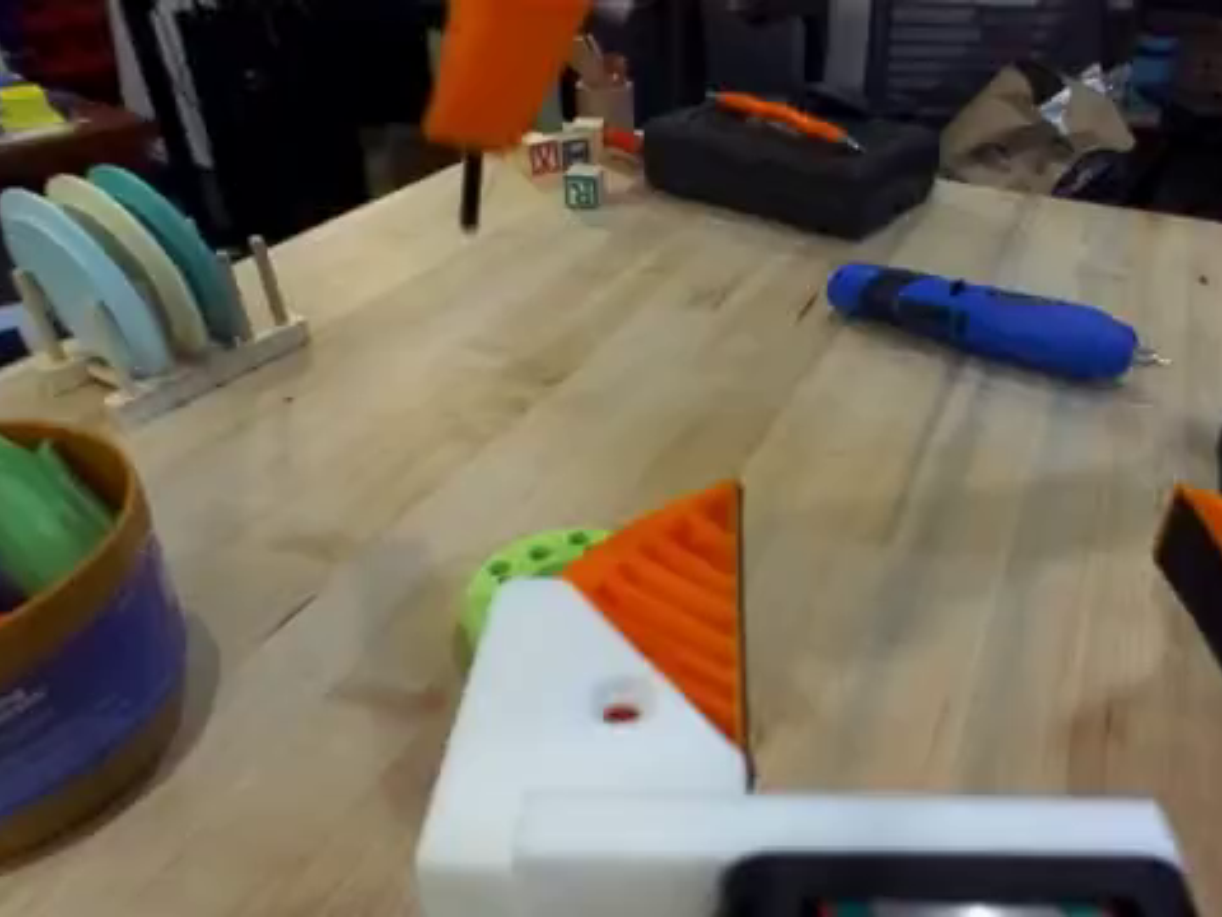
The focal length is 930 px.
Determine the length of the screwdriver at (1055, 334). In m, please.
0.230 metres, roughly.
